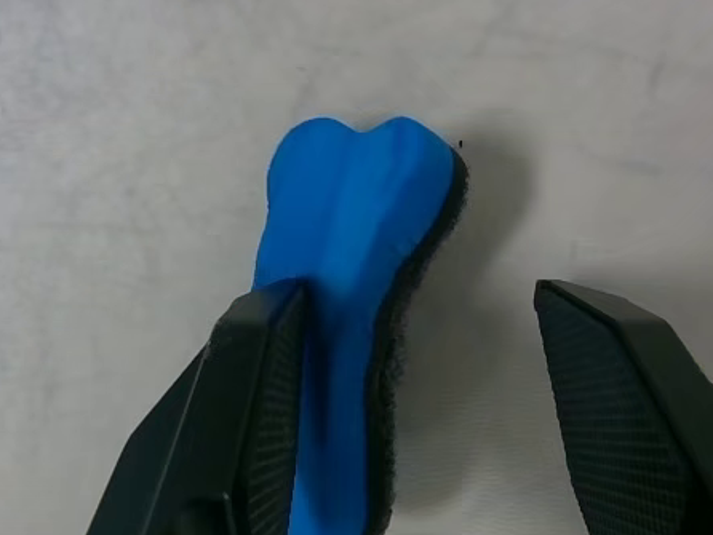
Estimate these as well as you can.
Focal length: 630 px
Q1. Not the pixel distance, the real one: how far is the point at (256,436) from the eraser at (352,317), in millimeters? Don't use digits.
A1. Thirty-six millimetres.

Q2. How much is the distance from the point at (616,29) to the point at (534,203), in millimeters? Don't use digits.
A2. Thirty-nine millimetres.

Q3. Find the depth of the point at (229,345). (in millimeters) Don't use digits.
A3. Seventy-five millimetres.

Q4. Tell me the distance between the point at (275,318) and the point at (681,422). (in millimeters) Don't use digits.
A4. Forty-eight millimetres.

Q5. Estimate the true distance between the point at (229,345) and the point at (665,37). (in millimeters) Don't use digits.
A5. One hundred five millimetres.

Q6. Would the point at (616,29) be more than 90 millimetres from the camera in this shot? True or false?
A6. True.

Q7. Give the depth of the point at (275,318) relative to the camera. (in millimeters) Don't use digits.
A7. Eighty-three millimetres.

